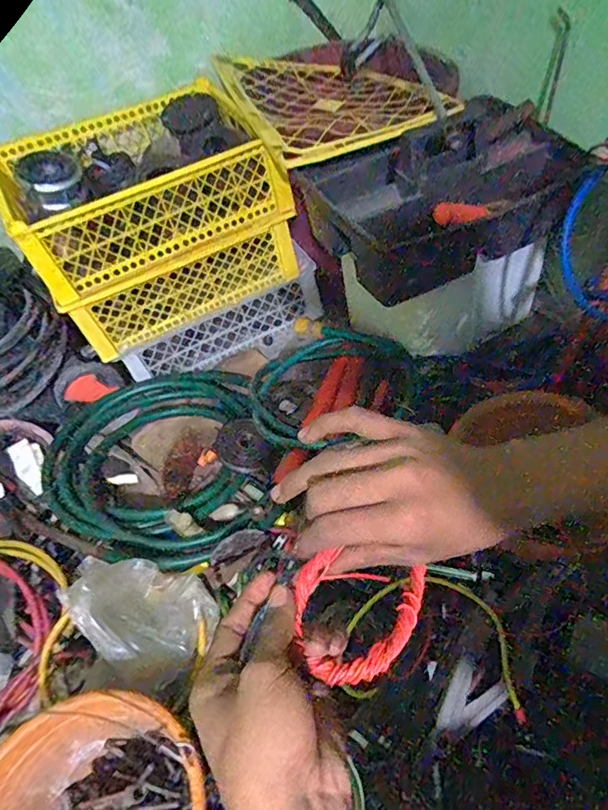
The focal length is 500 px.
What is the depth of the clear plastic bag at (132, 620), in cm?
67.4
